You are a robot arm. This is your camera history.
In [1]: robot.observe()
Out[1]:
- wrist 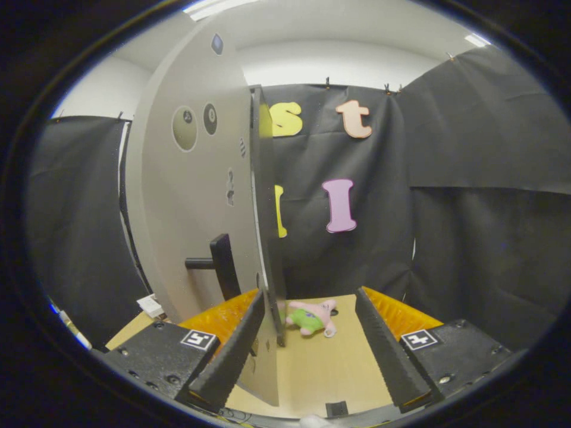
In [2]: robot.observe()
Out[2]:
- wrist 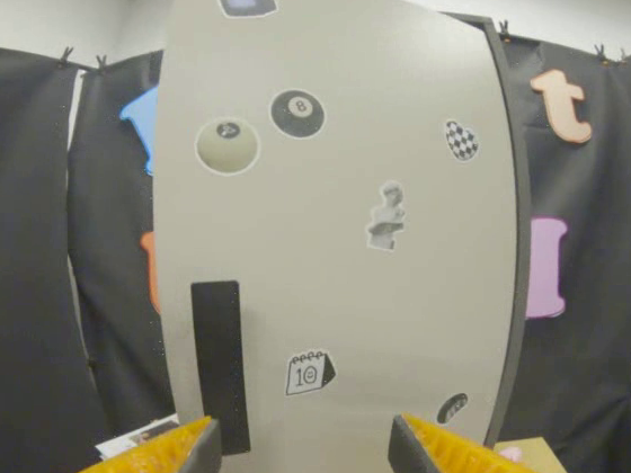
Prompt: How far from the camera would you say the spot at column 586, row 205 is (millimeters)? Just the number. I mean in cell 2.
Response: 820

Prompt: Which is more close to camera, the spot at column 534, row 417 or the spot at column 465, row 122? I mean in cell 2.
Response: spot at column 465, row 122

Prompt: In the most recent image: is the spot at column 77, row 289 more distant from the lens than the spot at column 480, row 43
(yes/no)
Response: Yes

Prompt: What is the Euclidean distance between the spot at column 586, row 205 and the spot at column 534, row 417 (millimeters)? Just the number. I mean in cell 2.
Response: 746

